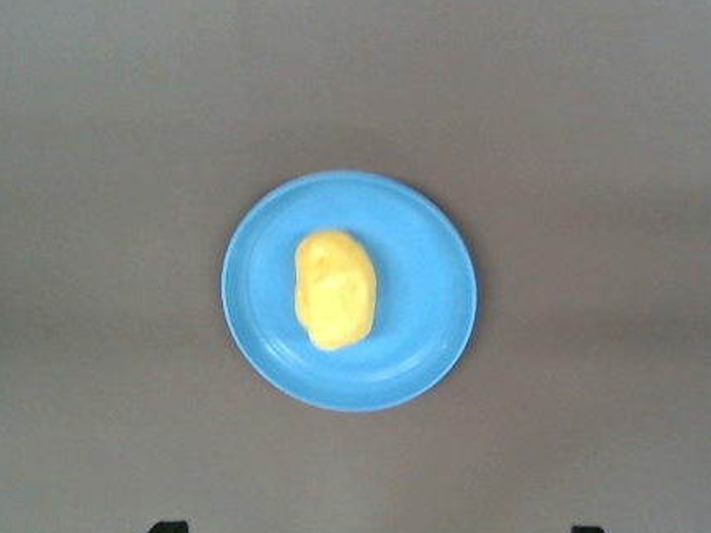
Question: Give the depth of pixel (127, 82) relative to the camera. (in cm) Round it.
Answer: 49

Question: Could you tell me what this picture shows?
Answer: Seen from above, a smooth, lumpy yellow object rests on a round blue plate set on a plain grayish-brown surface.

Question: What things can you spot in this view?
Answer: A blue plate, a lumpy yellow object, and two dark tips at the bottom edge.

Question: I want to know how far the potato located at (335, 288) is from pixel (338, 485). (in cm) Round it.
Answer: 22

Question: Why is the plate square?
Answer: The plate is actually round, not square.

